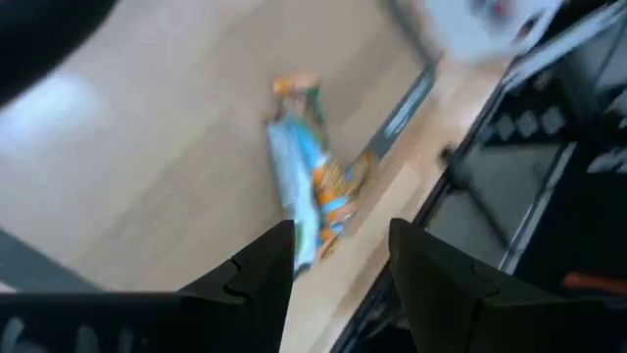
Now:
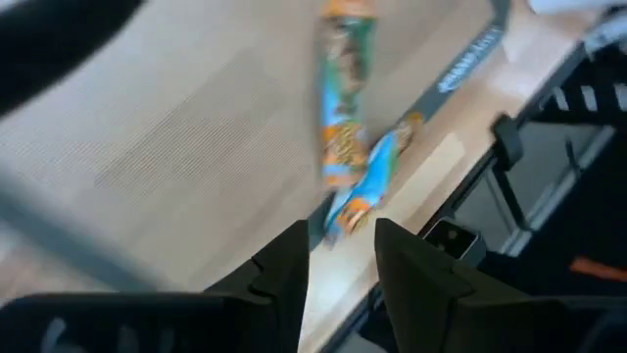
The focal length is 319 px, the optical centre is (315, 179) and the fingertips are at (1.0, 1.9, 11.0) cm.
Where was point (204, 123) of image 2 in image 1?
[184, 187]
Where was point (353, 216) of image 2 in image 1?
[323, 243]
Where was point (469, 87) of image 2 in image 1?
[413, 127]
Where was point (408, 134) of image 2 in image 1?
[363, 171]
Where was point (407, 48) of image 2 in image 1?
[353, 103]
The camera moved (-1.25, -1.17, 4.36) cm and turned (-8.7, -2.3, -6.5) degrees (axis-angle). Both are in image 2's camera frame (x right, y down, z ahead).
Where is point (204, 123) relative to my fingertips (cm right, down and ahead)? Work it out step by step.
Same point in image 1: (184, 187)
Lens distortion: small
Corrected for the turn = (184, 187) rotated by (8.7, 2.3, 6.5) degrees = (200, 125)
Disparity in x = 200 - 204 = -4 px, too small to triangulate
Depth ≈ 21.0 cm
Right of the camera = (x - centre x) × depth / focal length = (204 - 315) × 21.0 / 319 = -7.3 cm
Down from the camera = (y - centre y) × depth / focal length = (123 - 179) × 21.0 / 319 = -3.7 cm
From the fingertips = (right, down, depth) - fingertips = (-7.3, -3.7, 21.0) - (1.0, 1.9, 11.0) = (-8.3, -5.6, 10.0) cm
Between the fingers? no
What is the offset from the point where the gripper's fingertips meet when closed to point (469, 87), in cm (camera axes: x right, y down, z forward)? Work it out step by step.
Same point in image 1: (413, 127)
Lens distortion: small
Corrected for the turn = (413, 127) rotated by (8.7, 2.3, 6.5) degrees = (439, 88)
Disparity in x = 439 - 469 = -30 px
Pixels from centre = 439 - 315 = 124 px
Depth = (focal length × move right - pixels from centre × move ahead) / disparity = (319 × (-1.25) - 124 × 4.36) / (-30) = (-398.75 - 540.64) / (-30) = -939.39 / (-30) = 31.3 cm
Right of the camera ≈ 15.3 cm
Down from the camera ≈ -9.1 cm
From the fingertips = (right, down, depth) - fingertips = (15.3, -9.1, 31.3) - (1.0, 1.9, 11.0) = (14.3, -11.0, 20.3) cm
Between the fingers? no
